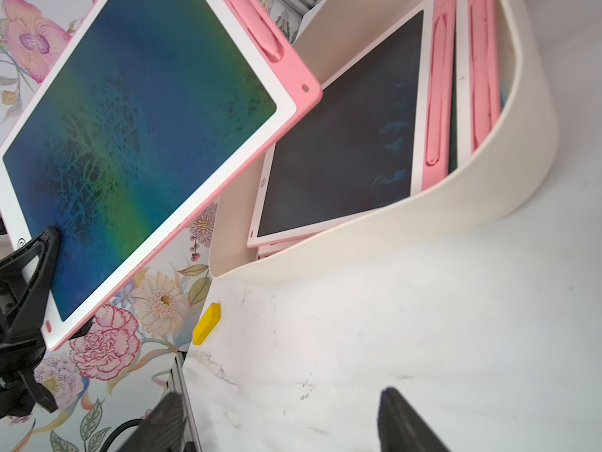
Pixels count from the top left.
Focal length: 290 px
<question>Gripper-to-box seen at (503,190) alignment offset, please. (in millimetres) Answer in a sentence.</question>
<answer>The sideways and vertical offset from the gripper's axis to the box seen at (503,190) is 121 mm to the right and 43 mm up.</answer>
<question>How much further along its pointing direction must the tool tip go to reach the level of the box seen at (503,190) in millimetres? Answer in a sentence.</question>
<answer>The gripper's remaining advance to be level with the box seen at (503,190) is 93 mm.</answer>
